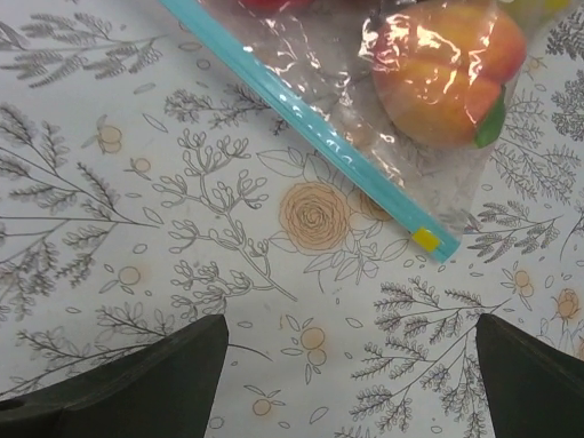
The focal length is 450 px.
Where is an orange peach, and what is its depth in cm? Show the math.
Pixel: (448, 52)
Edges: (379, 33), (500, 93)
Apparent size = sqrt((500 - 379)**2 + (93 - 33)**2) = 135 px
Physical size ~ 6.7 cm
Depth = focal length * physical size / apparent size = 450 * 6.7 / 135 = 22.3 cm
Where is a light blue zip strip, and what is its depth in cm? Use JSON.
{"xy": [217, 39], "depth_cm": 20.5}
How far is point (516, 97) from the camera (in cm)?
29.9
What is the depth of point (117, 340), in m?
0.206
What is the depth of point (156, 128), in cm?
22.4
